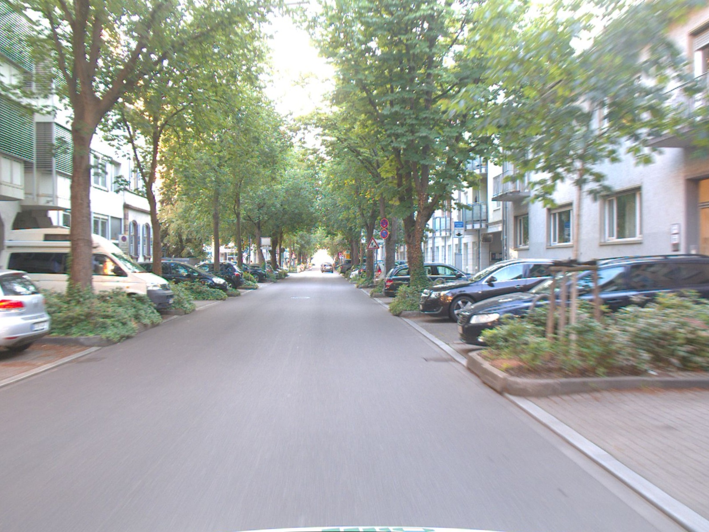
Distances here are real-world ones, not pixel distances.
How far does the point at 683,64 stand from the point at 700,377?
342cm

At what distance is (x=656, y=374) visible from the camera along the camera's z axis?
8578mm

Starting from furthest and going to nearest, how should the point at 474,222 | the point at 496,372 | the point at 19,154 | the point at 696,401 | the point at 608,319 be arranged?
the point at 474,222
the point at 19,154
the point at 608,319
the point at 496,372
the point at 696,401

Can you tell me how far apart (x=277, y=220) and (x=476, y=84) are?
6121cm

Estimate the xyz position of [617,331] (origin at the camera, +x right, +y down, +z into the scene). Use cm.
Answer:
(316, 76, 869)

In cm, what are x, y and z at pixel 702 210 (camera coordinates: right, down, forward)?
(849, -128, 1766)

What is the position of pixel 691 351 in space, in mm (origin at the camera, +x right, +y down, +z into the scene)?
(4211, 1017, 9018)

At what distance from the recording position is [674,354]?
29.7 feet

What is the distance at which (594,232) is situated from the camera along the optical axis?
2368 centimetres

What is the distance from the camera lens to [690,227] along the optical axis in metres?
17.7

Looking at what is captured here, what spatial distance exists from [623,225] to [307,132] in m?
14.2

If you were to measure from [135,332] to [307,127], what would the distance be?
1661cm

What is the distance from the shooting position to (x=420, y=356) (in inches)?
476

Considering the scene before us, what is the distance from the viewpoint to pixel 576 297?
9.70 metres

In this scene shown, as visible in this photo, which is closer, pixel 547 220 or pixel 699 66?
pixel 699 66

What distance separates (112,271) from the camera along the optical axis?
1975 centimetres

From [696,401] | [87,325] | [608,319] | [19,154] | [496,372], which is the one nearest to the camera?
[696,401]

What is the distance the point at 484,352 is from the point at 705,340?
3.13 meters

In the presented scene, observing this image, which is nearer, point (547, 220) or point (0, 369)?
point (0, 369)

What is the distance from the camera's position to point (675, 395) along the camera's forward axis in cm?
796

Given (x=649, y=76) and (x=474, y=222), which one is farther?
(x=474, y=222)

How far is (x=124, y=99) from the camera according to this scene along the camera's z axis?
15.5m

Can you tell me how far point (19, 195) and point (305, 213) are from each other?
45858 millimetres
